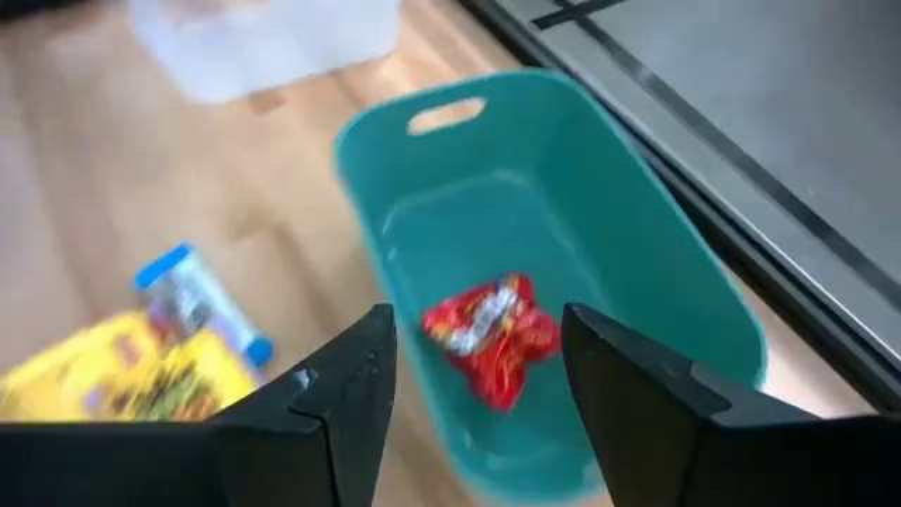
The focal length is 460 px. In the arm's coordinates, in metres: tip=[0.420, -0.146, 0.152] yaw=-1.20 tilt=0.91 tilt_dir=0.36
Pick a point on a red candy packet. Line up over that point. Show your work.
Red candy packet: pixel (496, 333)
Spot straight below the gripper: (464, 438)
Offset right in the image ≈ 0.018 m
Offset up in the image ≈ 0.051 m
Image right, in the arm's axes = (cos(yaw), sin(yaw)) = (cos(-1.20), sin(-1.20)) = (0.362, -0.932)
Image up, in the arm's axes = (-sin(yaw), cos(yaw)) = (0.932, 0.362)
Move = offset right * image right + offset up * image up = 0.018 * (0.362, -0.932) + 0.051 * (0.932, 0.362) = (0.054, 0.002) m
Target = tip + move = (0.420, -0.146) + (0.054, 0.002) = (0.474, -0.144) m
Distance to move = sqrt(0.054^2 + 0.002^2) = 0.054 m
Lined up before moving (within 0.02 m)? 0.054 >= 0.02, so no
